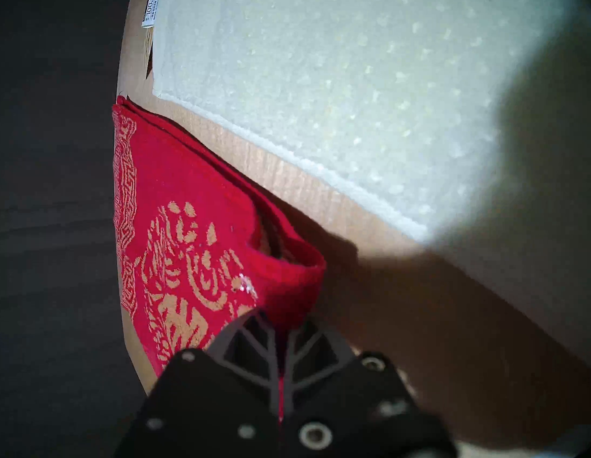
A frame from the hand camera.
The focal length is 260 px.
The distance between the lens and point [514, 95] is 49 mm.
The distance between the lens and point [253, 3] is 101 mm.
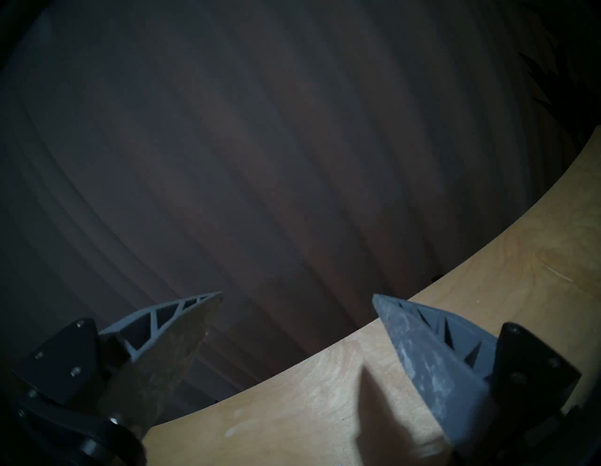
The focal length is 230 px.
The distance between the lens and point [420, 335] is 73 mm.
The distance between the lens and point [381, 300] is 103 mm.
